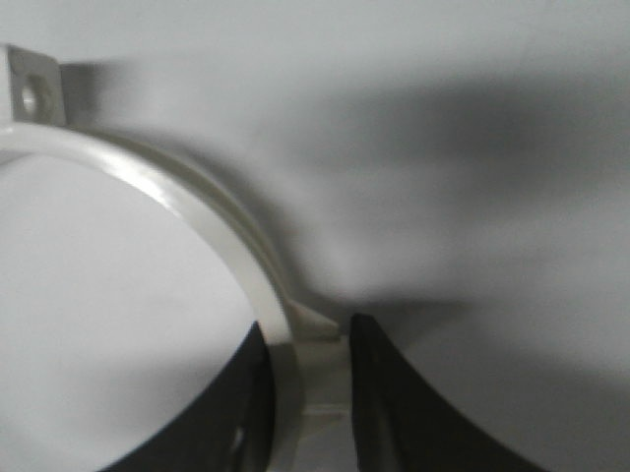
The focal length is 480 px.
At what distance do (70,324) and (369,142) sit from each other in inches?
3.52

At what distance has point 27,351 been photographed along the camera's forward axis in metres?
0.129

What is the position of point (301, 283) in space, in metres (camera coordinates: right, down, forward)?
(-0.002, 0.015, 0.119)

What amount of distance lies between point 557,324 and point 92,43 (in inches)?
5.08

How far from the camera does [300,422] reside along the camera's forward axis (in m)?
0.101

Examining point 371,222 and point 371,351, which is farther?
point 371,222

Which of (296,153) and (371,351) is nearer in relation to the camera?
(371,351)

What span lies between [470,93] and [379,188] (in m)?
0.029

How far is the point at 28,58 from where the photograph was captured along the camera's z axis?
10.3cm

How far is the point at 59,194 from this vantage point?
12.2 centimetres

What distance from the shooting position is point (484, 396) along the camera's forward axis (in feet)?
0.388

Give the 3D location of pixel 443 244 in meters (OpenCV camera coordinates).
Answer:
(0.031, 0.005, 0.115)

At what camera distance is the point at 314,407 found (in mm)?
102

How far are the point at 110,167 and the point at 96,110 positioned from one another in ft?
0.094

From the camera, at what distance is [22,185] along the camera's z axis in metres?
0.123

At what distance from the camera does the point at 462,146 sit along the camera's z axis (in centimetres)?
11.2

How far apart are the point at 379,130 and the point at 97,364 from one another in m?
0.093

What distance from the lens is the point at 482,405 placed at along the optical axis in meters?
0.118

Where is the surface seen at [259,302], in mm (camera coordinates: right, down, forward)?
(-11, 16, 98)

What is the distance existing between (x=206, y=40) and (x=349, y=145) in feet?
0.137
